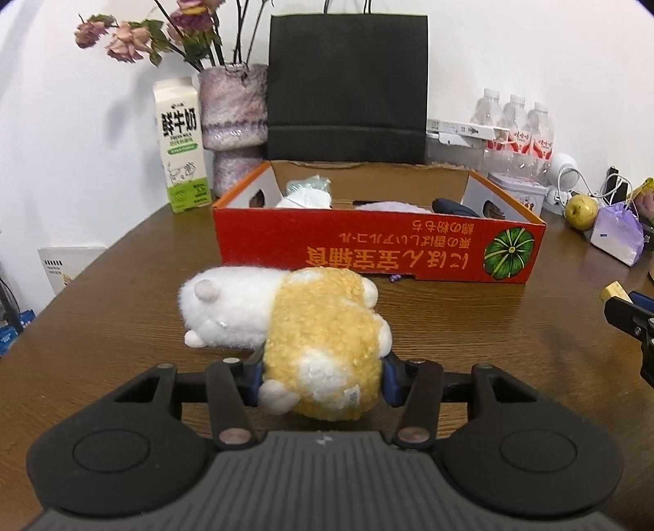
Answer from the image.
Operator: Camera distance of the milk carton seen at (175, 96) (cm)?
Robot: 39.0 centimeters
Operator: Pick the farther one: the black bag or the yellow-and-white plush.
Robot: the black bag
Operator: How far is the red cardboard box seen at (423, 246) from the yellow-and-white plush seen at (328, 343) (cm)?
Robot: 18.3 centimeters
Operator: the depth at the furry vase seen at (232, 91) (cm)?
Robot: 41.0 centimeters
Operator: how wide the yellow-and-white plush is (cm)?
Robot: 5.2 centimeters
